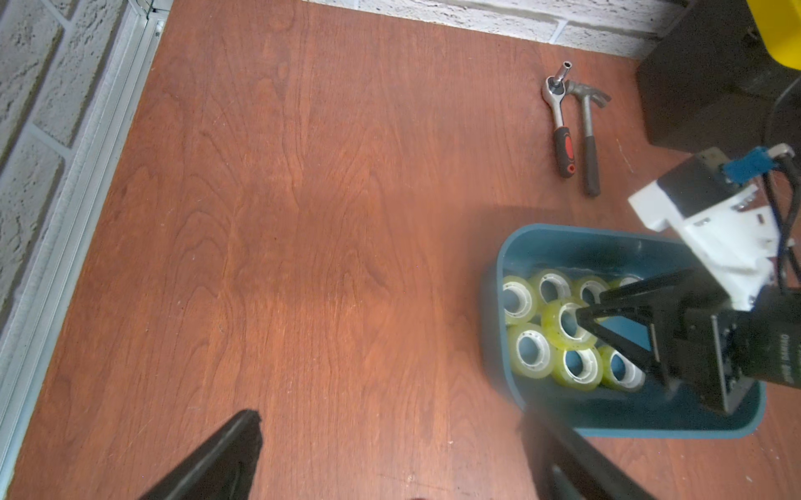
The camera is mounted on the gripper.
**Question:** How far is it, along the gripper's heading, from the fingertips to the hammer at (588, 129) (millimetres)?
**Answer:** 350 millimetres.

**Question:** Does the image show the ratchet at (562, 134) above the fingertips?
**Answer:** Yes.

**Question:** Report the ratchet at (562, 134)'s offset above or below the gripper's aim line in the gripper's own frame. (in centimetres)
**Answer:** Move 5.4 centimetres up.

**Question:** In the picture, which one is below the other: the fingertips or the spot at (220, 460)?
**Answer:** The spot at (220, 460) appears below the fingertips in the picture.

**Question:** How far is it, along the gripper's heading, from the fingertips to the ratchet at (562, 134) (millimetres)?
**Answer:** 332 millimetres.

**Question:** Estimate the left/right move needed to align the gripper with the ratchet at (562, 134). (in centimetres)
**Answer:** 21.9 centimetres right, more or less.

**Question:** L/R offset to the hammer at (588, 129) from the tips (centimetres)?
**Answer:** It's 26.3 centimetres right.

